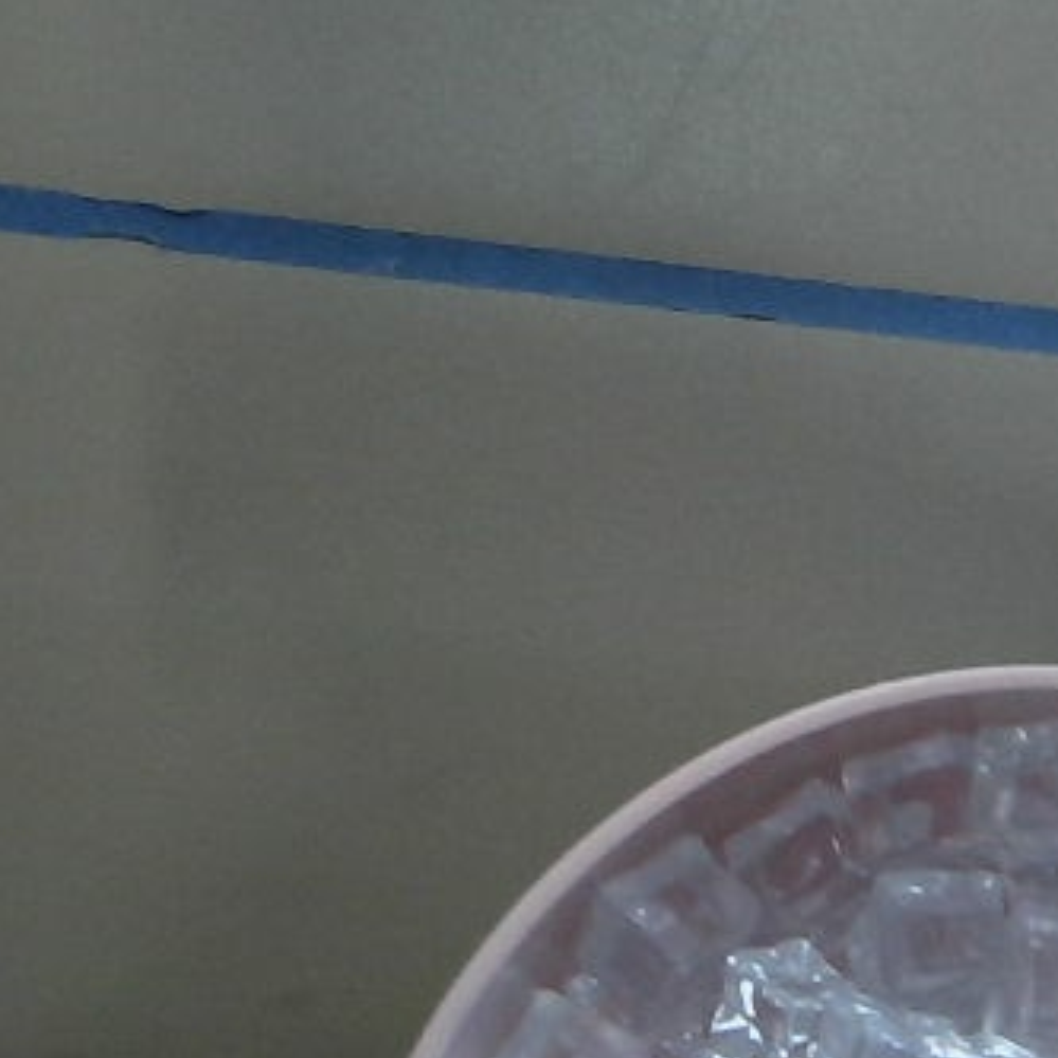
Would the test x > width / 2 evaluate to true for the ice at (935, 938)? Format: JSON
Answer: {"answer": "yes"}
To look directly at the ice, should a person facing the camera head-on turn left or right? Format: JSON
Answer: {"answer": "left"}
